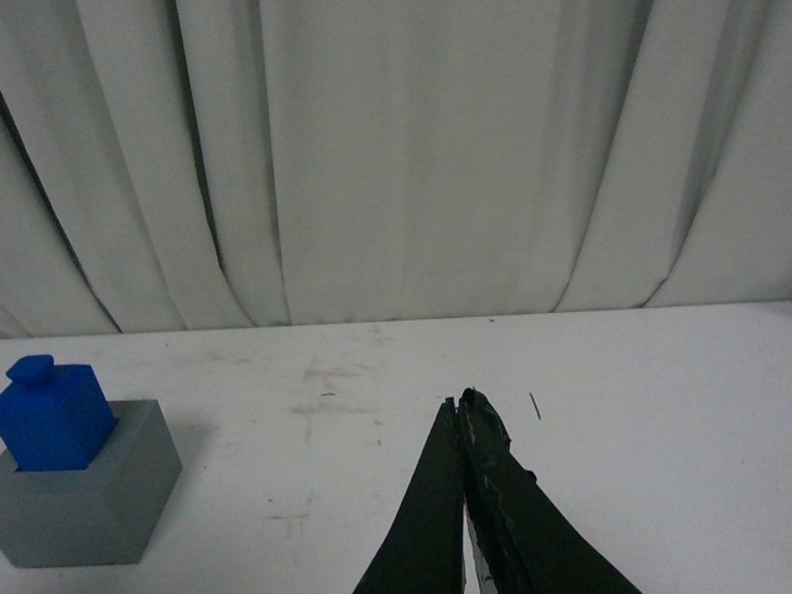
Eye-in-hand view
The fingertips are 27 cm off the tabletop.
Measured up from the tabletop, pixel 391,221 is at 15 cm.
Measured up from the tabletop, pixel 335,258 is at 10 cm.
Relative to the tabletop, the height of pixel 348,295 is 5 cm.
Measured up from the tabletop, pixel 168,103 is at 28 cm.
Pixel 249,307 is 4 cm above the tabletop.
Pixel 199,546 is 0 cm above the tabletop.
